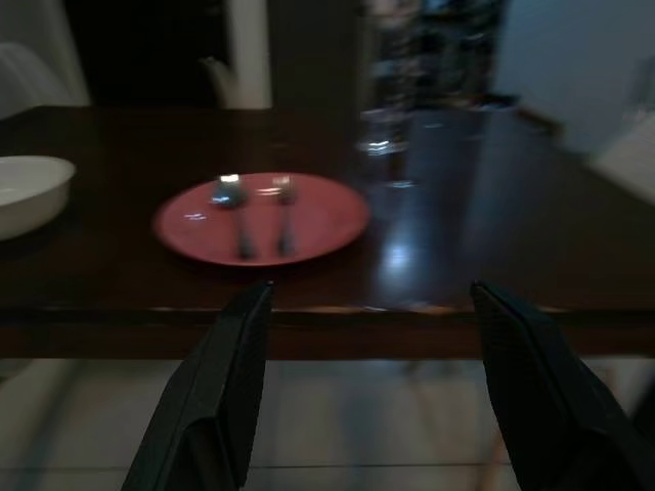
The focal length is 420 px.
Prompt: Work out how far the point at column 373, row 216 is from the point at column 393, row 105.
[A] 14.5 centimeters
[B] 26.2 centimeters
Response: B

Prompt: In terms of distance from the camera, does the point at column 498, row 351 exceed the point at column 393, row 105?
[A] Yes
[B] No
Response: B

Prompt: What's the length of the vector from the point at column 247, row 244 to the point at column 543, row 363?
[A] 29.3 centimeters
[B] 50.3 centimeters
[C] 86.1 centimeters
Response: A

Prompt: Of the two, the point at column 185, row 203 and the point at column 179, row 389, which one is farther back?
[A] the point at column 179, row 389
[B] the point at column 185, row 203
Response: B

Prompt: hey which is further back, the point at column 373, row 216 or the point at column 247, row 244
[A] the point at column 373, row 216
[B] the point at column 247, row 244
Response: A

Prompt: Tell me the distance from the viewpoint to the point at column 543, row 363.
[A] 4.7 centimeters
[B] 12.2 centimeters
[C] 7.6 centimeters
[D] 2.9 centimeters
Response: C

Prompt: Any idea how far the point at column 179, row 389 is from the point at column 185, row 203?
[A] 36.3 centimeters
[B] 17.3 centimeters
[C] 8.3 centimeters
Response: A

